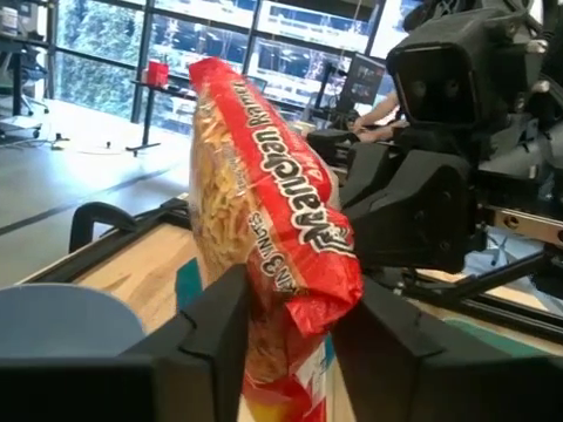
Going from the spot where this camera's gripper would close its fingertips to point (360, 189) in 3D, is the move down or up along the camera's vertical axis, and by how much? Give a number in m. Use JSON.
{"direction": "up", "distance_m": 0.031}

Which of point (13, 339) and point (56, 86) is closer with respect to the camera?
point (13, 339)

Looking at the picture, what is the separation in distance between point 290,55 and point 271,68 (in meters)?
0.255

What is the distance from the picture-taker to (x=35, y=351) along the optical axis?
11.97 inches

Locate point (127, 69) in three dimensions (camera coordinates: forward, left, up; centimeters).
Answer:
(456.0, 190.1, 173.9)

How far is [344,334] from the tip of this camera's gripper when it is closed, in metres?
0.024

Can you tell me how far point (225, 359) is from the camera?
66 millimetres

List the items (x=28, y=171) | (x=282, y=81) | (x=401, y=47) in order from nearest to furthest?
(x=401, y=47), (x=28, y=171), (x=282, y=81)

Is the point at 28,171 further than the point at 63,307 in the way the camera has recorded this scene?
Yes

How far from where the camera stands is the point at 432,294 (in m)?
0.631

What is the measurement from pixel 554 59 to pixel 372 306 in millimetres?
200

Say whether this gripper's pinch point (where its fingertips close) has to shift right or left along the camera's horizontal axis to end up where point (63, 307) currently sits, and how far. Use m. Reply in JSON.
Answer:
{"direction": "left", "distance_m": 0.191}

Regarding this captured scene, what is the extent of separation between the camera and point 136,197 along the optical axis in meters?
3.009

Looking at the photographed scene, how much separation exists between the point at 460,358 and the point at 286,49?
469.1cm

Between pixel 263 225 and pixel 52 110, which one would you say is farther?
pixel 52 110

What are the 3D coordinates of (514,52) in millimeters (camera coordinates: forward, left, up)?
(174, -103, 70)

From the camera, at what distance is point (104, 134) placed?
14.451ft

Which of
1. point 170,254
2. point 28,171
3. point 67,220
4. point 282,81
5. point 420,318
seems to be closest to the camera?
point 420,318

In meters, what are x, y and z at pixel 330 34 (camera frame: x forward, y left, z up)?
(4.294, -0.535, 1.972)

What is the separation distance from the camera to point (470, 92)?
184 mm

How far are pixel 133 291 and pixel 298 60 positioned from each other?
14.261 feet

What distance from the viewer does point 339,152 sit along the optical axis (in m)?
0.250

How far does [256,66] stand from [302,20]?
0.703 meters

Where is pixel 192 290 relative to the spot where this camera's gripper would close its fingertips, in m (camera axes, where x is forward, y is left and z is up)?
(0.276, 0.095, -0.061)

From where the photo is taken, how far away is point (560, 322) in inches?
25.48

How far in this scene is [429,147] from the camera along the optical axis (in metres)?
0.201
